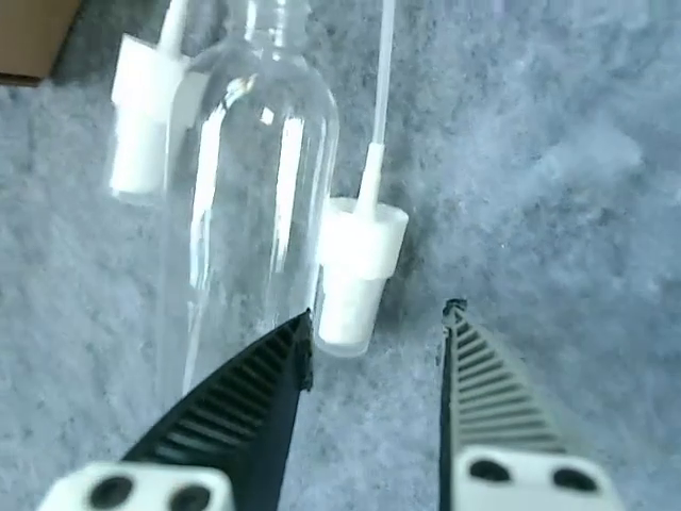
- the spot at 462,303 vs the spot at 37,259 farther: spot at 37,259
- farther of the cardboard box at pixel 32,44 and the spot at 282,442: cardboard box at pixel 32,44
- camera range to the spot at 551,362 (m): 0.146
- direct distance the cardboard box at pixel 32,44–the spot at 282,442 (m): 0.131
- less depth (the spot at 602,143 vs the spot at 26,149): spot at 602,143
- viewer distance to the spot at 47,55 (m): 0.147
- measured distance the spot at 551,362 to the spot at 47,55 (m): 0.180
